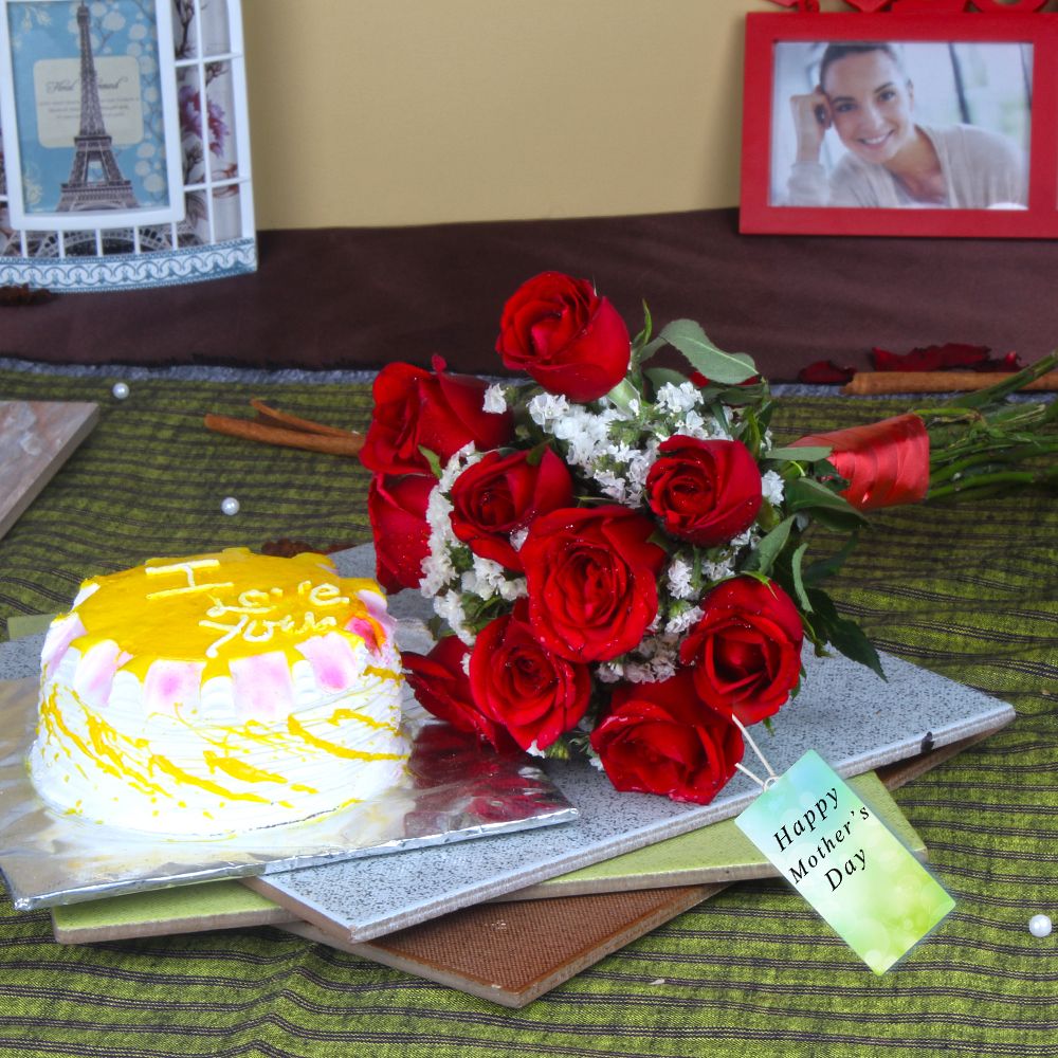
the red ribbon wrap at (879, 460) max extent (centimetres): 6.7
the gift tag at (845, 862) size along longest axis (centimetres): 7.4
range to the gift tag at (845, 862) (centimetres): 79.1
